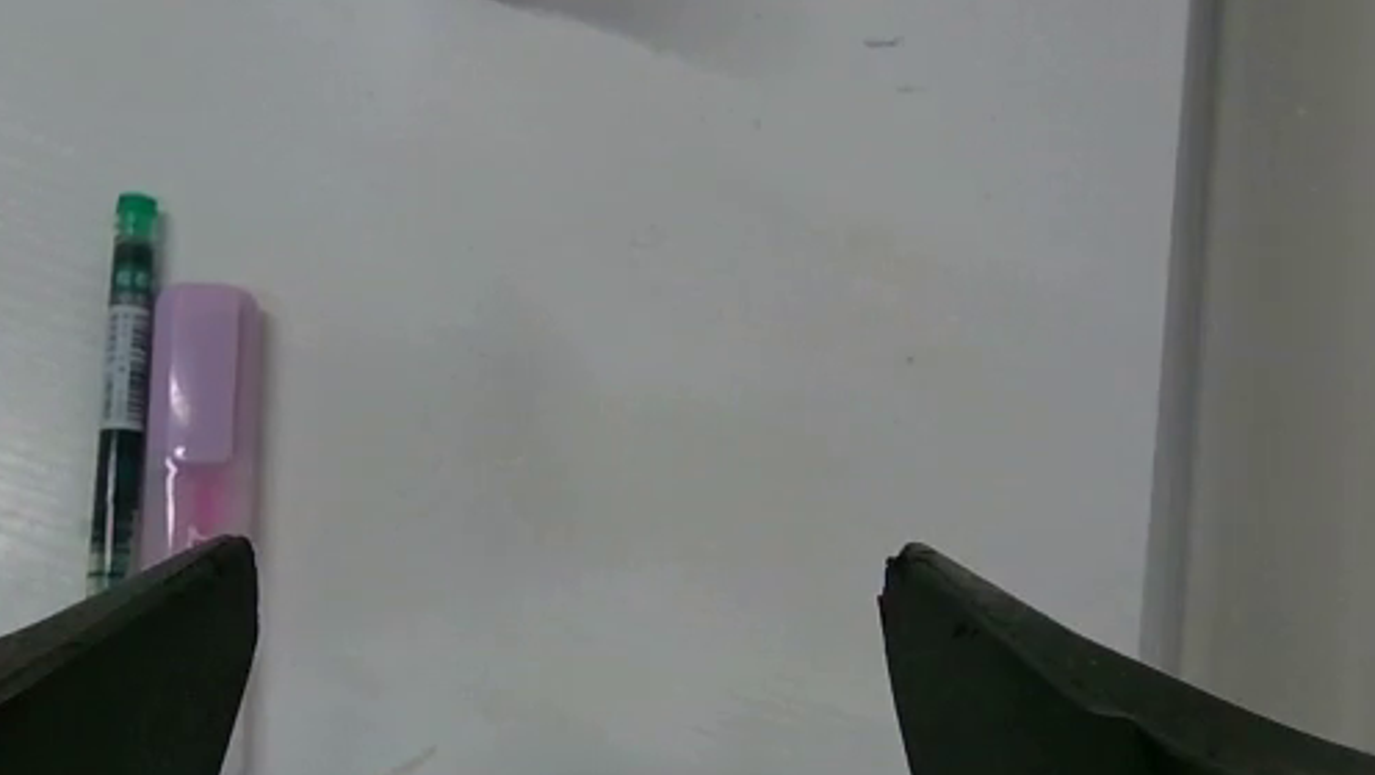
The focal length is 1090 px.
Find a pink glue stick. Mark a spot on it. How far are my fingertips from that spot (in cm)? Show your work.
Where the fingertips would meet: pixel (565, 566), depth ≈ 14.9 cm
Pink glue stick: pixel (200, 488), depth ≈ 25.0 cm
Ahead = object depth - fingertip depth = 25.0 - 14.9 = 10.1 cm
Right of the fingertips ≈ -8.8 cm
Down from the fingertips ≈ -0.5 cm
Total distance = √(ahead² + right² + down²) = √(10.1² + (-8.8)² + (-0.5)²) = 13.4 cm
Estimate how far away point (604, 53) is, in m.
0.313
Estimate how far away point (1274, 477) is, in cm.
37.5
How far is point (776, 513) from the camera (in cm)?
30.2
